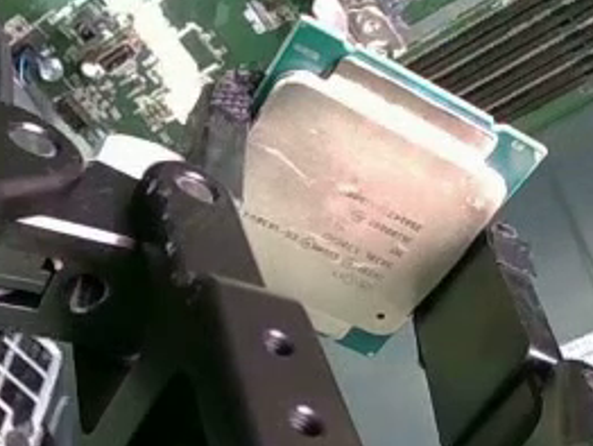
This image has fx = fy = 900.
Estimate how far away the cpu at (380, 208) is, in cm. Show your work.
Real size ≈ 4.3 cm
Endpoints: (247, 132), (461, 254)
Apparent size = √((461 - 247)² + (254 - 132)²) = 246 px
Distance from the camera = focal length · real size / apparent size = 900 · 4.3 / 246 = 15.7 cm
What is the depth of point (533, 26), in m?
0.29
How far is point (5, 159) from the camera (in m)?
0.10
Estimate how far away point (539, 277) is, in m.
0.26
